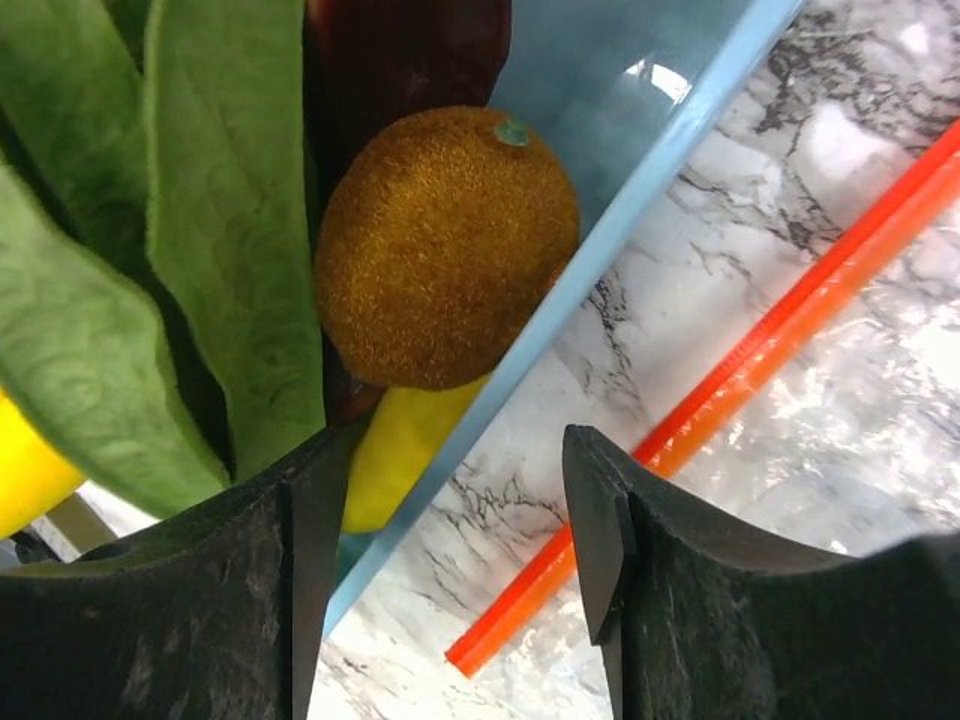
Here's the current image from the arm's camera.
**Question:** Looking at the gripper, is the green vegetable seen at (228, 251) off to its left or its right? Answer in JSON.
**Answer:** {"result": "left"}

